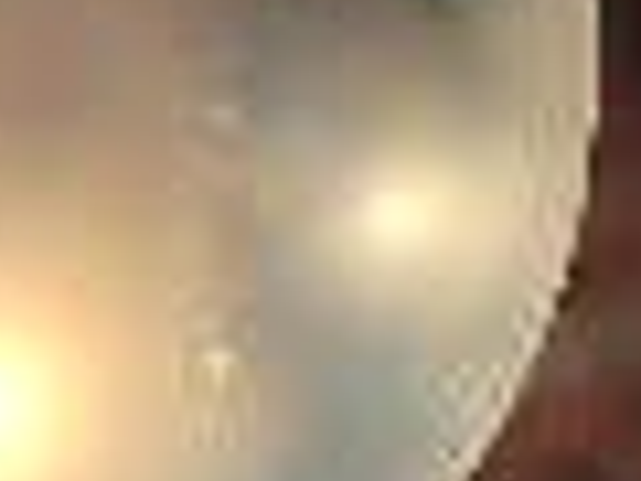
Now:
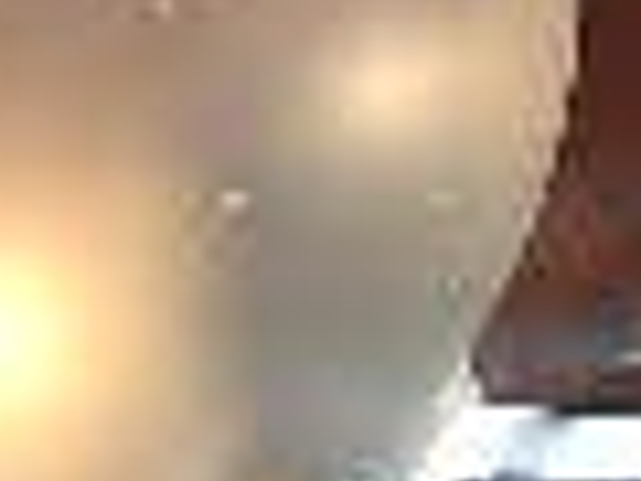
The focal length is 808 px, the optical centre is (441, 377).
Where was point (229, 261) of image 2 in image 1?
[214, 418]
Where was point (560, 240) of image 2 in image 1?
[548, 400]
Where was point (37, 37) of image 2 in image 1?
[61, 172]
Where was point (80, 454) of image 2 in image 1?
out of view
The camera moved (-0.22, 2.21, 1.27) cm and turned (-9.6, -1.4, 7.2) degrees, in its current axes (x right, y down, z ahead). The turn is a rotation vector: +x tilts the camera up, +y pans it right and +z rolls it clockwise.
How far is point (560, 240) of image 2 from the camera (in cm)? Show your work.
Same point in image 1: (548, 400)
Lens distortion: small
Without the rotation = (548, 400) rotated by (9.6, 1.4, -7.2) degrees = (563, 249)
Shift in y = 249 - 240 = 9 px, too small to triangulate
Estimated depth ≈ 169.1 cm
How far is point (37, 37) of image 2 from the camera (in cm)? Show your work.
Same point in image 1: (61, 172)
Lens distortion: too large to triangulate
Estimated depth ≈ 32.4 cm
